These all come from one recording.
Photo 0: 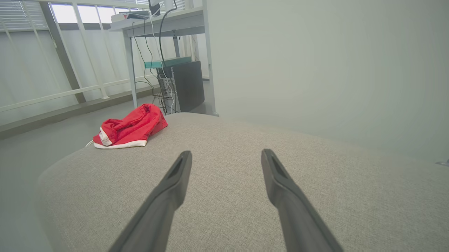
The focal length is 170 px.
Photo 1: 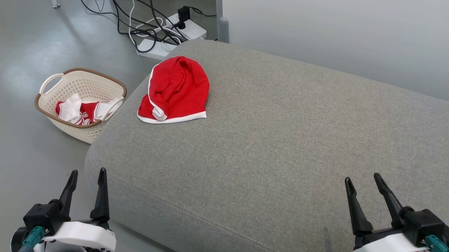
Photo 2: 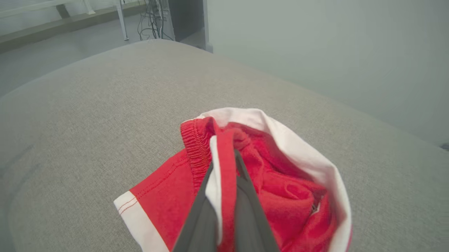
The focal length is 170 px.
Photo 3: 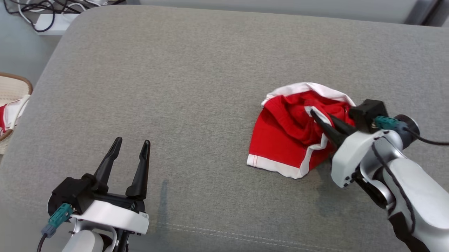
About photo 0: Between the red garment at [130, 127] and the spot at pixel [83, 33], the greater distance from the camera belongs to the spot at pixel [83, 33].
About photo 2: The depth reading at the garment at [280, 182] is 0.128 m.
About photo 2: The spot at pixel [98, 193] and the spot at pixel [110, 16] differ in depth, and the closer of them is the spot at pixel [98, 193].
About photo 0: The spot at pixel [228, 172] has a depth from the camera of 0.318 m.
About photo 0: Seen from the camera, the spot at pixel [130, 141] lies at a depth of 0.437 m.
